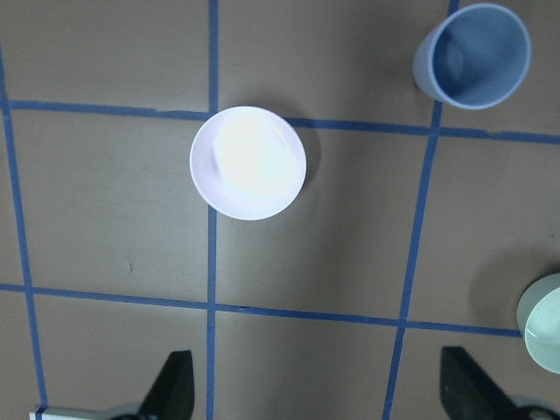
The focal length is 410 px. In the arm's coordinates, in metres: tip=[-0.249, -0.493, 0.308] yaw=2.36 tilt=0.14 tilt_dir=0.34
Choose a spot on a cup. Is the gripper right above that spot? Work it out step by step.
Cup: pixel (539, 302)
Where the gripper would land: (311, 196)
Error right in the picture ≈ 0.252 m
Error up in the picture ≈ -0.116 m
Picture right, in the arm's axes = (cos(yaw), sin(yaw)) = (cos(2.36), sin(2.36)) = (-0.710, 0.704)
Picture up, in the arm's axes = (-sin(yaw), cos(yaw)) = (-0.704, -0.710)
Move = error right · picture right + error up · picture up = 0.252 · (-0.710, 0.704) + (-0.116) · (-0.704, -0.710) = (-0.097, 0.260) m
Goal = tip + move = (-0.249, -0.493) + (-0.097, 0.260) = (-0.346, -0.233) m
Length of the move = √((-0.097)² + 0.260²) = 0.278 m
Lined up (within 0.02 m)? 0.278 ≥ 0.02, so no
